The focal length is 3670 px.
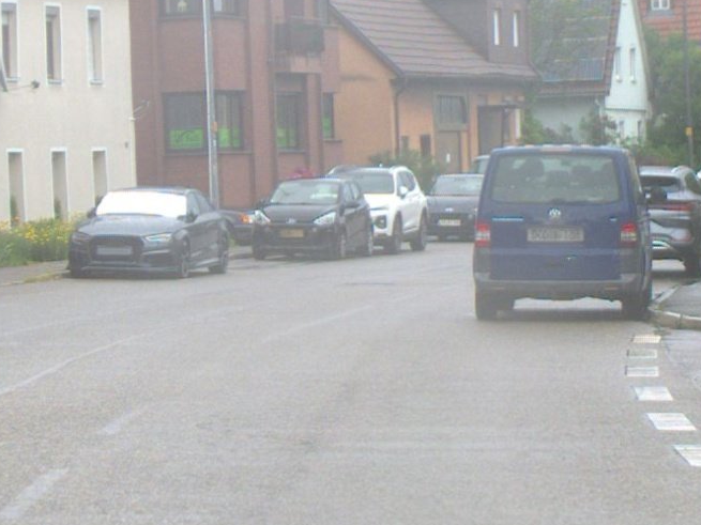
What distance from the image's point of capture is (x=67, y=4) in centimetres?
7005

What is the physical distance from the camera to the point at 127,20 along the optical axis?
2892 inches

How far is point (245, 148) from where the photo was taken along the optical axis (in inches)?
2845

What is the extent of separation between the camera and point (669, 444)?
22.9 m

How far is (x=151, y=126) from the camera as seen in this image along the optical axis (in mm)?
74399

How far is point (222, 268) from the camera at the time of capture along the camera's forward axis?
2315 inches

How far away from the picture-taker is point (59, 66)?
69377 millimetres

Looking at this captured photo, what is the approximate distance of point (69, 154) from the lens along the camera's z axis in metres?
69.9
